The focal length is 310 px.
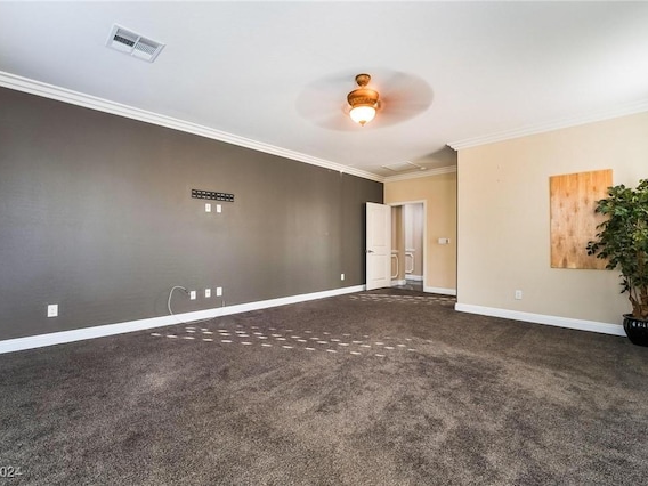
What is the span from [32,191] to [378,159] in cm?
504

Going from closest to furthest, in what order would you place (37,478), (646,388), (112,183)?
(37,478)
(646,388)
(112,183)

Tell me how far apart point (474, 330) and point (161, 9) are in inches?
174

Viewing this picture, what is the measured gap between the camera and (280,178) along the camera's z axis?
546 centimetres

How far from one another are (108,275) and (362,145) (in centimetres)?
405

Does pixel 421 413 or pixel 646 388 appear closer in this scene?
pixel 421 413

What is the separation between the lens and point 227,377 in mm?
2511

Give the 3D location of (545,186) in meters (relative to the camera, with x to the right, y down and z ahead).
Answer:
(3.04, -0.77, 4.22)

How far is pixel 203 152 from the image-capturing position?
447cm

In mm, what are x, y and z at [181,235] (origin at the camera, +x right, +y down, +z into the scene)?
(-1966, -103, 4251)

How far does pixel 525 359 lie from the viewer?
9.51 feet

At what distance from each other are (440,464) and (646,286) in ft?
11.7

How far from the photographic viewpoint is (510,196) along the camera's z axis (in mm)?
4521

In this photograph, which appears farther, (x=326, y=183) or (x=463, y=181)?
(x=326, y=183)

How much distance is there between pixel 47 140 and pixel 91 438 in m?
3.17

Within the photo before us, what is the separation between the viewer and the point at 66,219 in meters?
3.38

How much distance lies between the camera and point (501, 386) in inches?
93.0

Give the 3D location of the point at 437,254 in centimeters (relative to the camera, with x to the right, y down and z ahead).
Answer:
(251, 26, 679)

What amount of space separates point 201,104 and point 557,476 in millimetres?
4345

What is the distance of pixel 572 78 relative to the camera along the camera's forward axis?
3043 millimetres

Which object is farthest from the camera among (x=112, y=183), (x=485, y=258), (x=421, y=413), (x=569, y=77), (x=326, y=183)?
(x=326, y=183)

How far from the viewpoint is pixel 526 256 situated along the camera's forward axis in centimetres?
437

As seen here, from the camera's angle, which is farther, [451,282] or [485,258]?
[451,282]
